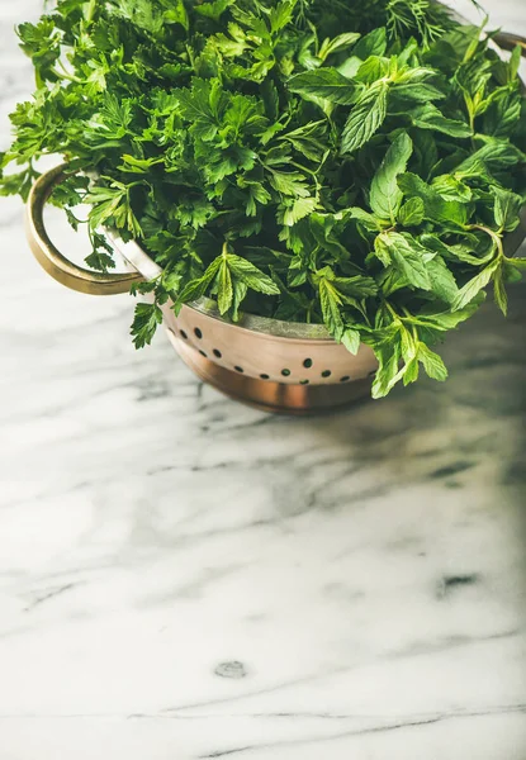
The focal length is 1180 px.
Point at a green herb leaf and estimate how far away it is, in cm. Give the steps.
Position in the image: (388, 179)
Endpoints: (380, 218), (403, 132)
Size in the image = √((403 − 380)² + (218 − 132)²) = 89 px
True size ≈ 4.6 cm
Distance from the camera = focal length × true size ÷ size in the image = 1180 × 4.6 ÷ 89 = 61.0 cm
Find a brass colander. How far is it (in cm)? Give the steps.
Position in the image: (223, 342)
Endpoints: (28, 228), (352, 400)
Size in the image = √((352 − 28)² + (400 − 228)²) = 367 px
True size ≈ 20.8 cm
Distance from the camera = focal length × true size ÷ size in the image = 1180 × 20.8 ÷ 367 = 66.9 cm
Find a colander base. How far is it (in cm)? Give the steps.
Position in the image: (273, 389)
Endpoints: (174, 346), (366, 399)
Size in the image = √((366 − 174)² + (399 − 346)²) = 199 px
True size ≈ 13.0 cm
Distance from the camera = focal length × true size ÷ size in the image = 1180 × 13.0 ÷ 199 = 77.1 cm
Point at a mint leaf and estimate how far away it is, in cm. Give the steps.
Position in the image: (365, 118)
Endpoints: (345, 152), (385, 82)
Size in the image = √((385 − 345)² + (152 − 82)²) = 81 px
True size ≈ 4.1 cm
Distance from the camera = focal length × true size ÷ size in the image = 1180 × 4.1 ÷ 81 = 59.7 cm
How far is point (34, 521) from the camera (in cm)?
73.9
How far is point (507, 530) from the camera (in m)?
0.744
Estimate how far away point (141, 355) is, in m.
0.801
